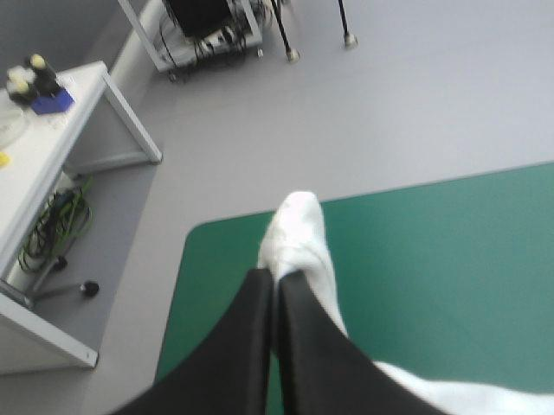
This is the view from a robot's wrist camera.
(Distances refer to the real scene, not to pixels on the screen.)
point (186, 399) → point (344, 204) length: 64 cm
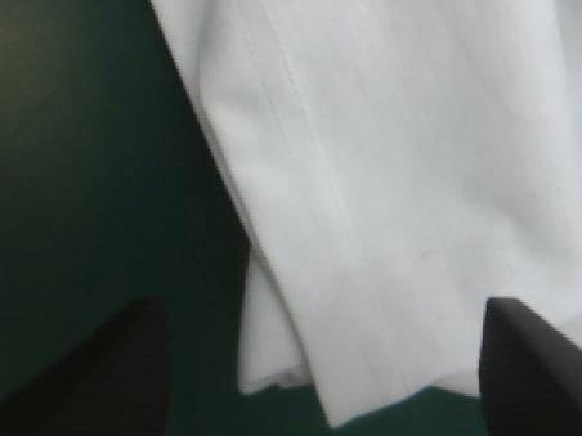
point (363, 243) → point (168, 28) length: 8 cm
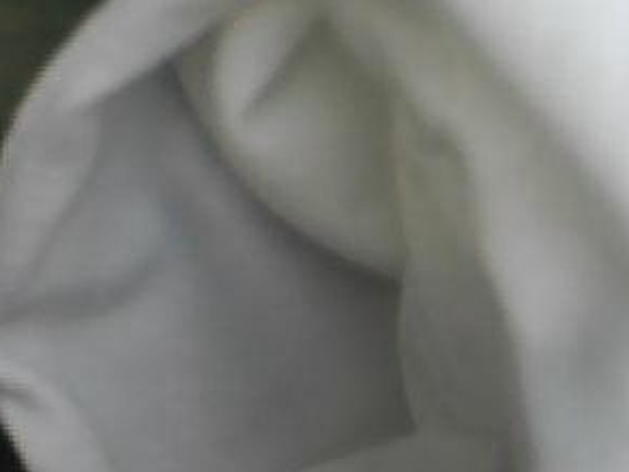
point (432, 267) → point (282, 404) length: 3 cm
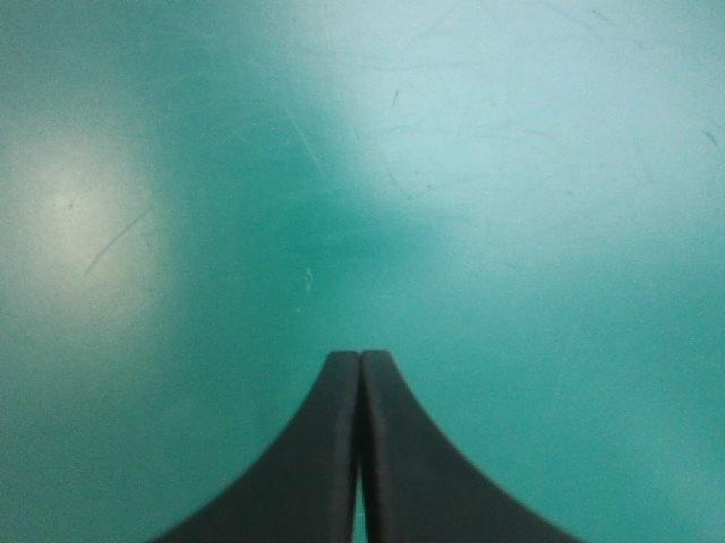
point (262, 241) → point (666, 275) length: 15 cm
